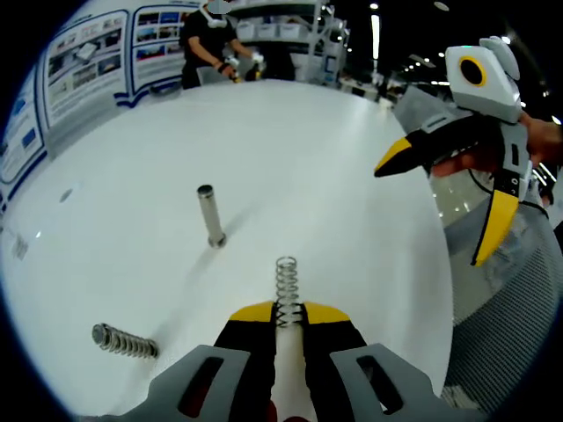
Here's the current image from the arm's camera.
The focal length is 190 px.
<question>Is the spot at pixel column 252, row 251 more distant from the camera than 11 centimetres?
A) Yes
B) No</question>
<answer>A</answer>
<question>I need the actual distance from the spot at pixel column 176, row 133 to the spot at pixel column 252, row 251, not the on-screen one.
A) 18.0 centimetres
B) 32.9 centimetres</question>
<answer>B</answer>
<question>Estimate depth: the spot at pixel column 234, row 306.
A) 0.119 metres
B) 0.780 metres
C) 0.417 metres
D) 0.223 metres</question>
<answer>A</answer>
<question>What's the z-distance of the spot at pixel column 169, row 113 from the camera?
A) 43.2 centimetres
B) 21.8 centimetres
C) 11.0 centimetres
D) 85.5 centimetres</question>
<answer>A</answer>
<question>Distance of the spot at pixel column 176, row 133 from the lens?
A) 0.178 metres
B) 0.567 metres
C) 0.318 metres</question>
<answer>C</answer>
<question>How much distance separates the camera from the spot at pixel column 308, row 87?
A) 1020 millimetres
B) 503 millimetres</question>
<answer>A</answer>
